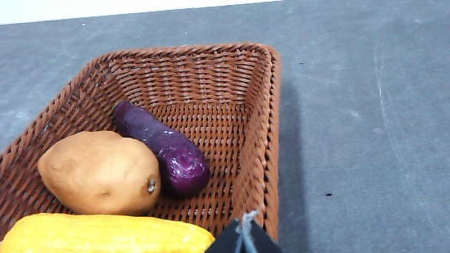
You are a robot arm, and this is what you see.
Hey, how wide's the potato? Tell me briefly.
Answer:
It's about 0.080 meters across.
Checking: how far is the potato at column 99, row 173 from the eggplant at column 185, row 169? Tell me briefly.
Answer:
Just about 0.056 meters.
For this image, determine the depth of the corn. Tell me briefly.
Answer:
Depth: 0.206 meters.
